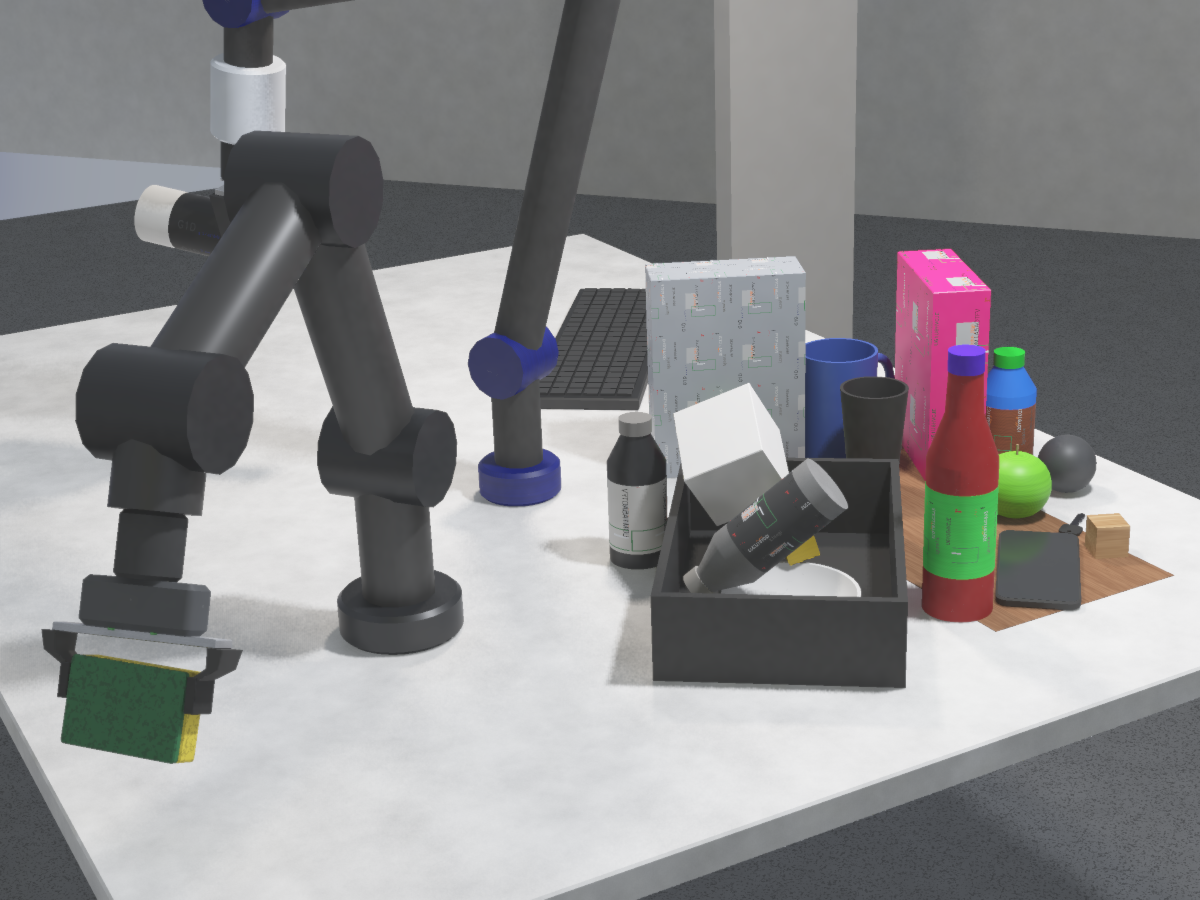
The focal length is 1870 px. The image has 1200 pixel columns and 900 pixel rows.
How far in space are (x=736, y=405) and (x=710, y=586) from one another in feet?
0.544

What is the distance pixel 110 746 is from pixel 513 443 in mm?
675

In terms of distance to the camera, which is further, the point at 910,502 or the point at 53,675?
the point at 910,502

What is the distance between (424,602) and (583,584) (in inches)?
6.62

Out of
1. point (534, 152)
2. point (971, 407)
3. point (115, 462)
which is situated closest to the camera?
point (115, 462)

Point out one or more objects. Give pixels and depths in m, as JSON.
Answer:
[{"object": "bottle", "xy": [636, 494], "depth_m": 1.667}]

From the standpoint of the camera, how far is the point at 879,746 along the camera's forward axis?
1389mm

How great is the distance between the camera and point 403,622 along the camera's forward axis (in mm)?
1540

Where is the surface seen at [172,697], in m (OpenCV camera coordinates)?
(-0.279, 0.161, 1.218)

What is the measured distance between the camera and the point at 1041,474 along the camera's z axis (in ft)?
5.715

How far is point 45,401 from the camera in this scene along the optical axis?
7.166 feet

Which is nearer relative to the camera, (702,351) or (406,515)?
(406,515)

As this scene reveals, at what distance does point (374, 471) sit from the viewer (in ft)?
4.931

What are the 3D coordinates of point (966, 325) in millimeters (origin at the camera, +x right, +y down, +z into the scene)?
(352, -120, 1795)

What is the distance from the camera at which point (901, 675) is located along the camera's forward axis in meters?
1.466

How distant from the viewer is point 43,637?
1.262 metres

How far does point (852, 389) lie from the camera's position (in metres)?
1.836

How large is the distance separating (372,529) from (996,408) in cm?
65.9
